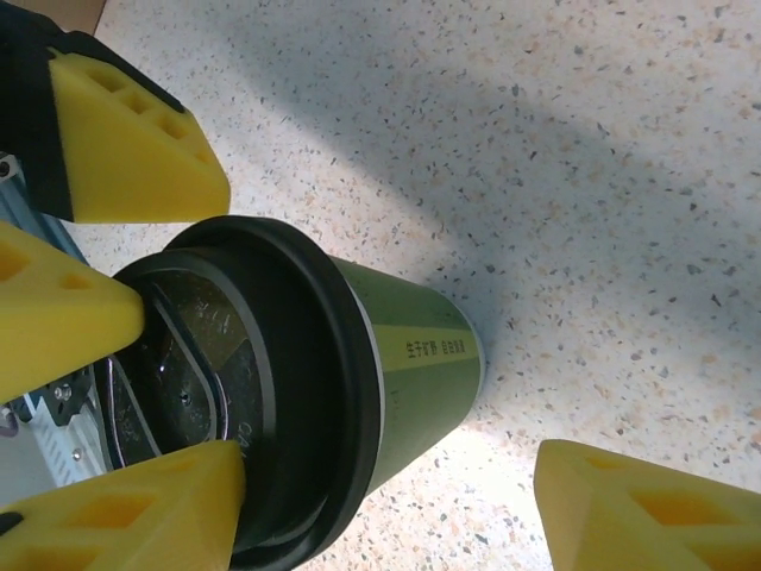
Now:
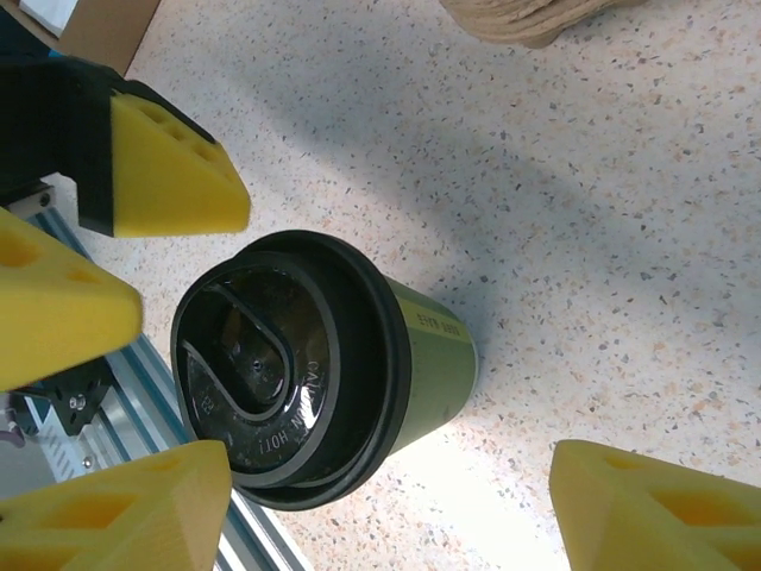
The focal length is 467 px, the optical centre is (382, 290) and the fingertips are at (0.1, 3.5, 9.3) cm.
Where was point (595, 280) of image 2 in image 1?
[627, 273]
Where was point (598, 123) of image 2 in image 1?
[637, 70]
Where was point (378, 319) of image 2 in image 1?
[334, 345]
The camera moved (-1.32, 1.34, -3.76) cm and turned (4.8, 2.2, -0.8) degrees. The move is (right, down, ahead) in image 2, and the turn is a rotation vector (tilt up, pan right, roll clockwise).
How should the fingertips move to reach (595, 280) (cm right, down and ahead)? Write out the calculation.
Same point in image 1: (627, 273)
Lens distortion: small
Without the rotation = (627, 273) rotated by (-4.8, -2.2, 0.8) degrees = (605, 315)
Disparity in y = 315 - 280 = 35 px
Pixels from centre = 315 - 290 = 25 px
Depth = (focal length × move down - pixels from centre × move ahead) / disparity = (467 × 1.34 - 25 × (-3.76)) / 35 = (625.78 - (-94)) / 35 = 719.78 / 35 = 20.6 cm
Right of the camera = (x - centre x) × depth / focal length = (595 - 382) × 20.6 / 467 = 9.4 cm
Down from the camera = (y - centre y) × depth / focal length = (280 - 290) × 20.6 / 467 = -0.4 cm
From the fingertips = (right, down, depth) - fingertips = (9.4, -0.4, 20.6) - (0.1, 3.5, 9.3) = (9.3, -3.9, 11.3) cm
Between the fingers? no
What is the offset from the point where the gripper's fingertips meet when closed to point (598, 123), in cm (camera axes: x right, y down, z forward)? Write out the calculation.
Same point in image 1: (637, 70)
Lens distortion: small
Without the rotation = (637, 70) rotated by (-4.8, -2.2, 0.8) degrees = (609, 123)
Disparity in x = 609 - 598 = 11 px
Pixels from centre = 609 - 382 = 227 px
Depth = (focal length × move right - pixels from centre × move ahead) / disparity = (467 × (-1.32) - 227 × (-3.76)) / 11 = (-616.44 - (-853.52)) / 11 = 237.08 / 11 = 21.6 cm
Right of the camera = (x - centre x) × depth / focal length = (598 - 382) × 21.6 / 467 = 10.0 cm
Down from the camera = (y - centre y) × depth / focal length = (123 - 290) × 21.6 / 467 = -7.7 cm
From the fingertips = (right, down, depth) - fingertips = (10.0, -7.7, 21.6) - (0.1, 3.5, 9.3) = (9.9, -11.2, 12.3) cm
Between the fingers? no
